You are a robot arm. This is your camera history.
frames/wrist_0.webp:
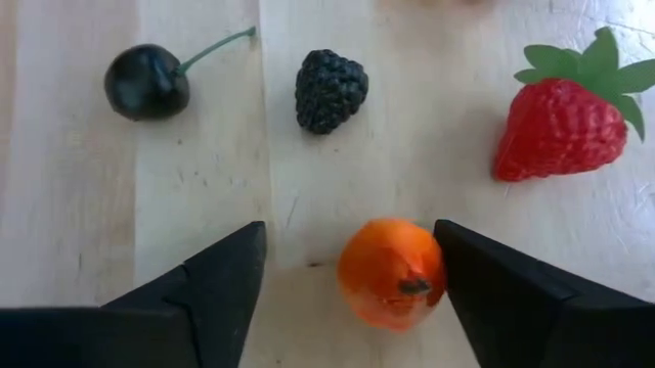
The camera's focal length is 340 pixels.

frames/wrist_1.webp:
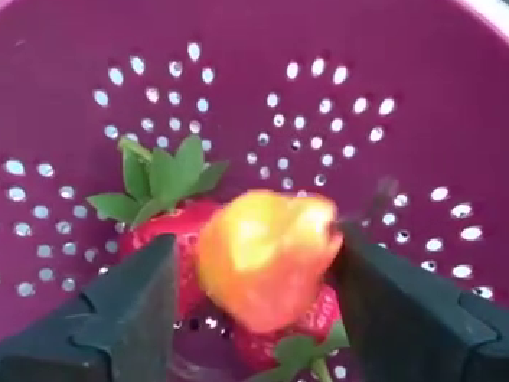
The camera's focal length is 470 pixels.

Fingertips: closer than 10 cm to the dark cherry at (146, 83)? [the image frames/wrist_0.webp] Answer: yes
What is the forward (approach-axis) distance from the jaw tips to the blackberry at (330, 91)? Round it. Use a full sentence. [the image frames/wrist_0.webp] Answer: The remaining forward travel before the fingers are even with the blackberry at (330, 91) is 1 cm.
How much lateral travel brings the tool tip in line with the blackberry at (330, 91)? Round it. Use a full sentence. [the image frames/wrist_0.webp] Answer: The horizontal offset in the image from the tool tip to the blackberry at (330, 91) is 1 cm left.
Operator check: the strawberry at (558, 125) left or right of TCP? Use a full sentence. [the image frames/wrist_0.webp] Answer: The side of the gripper that the strawberry at (558, 125) is on is the right.
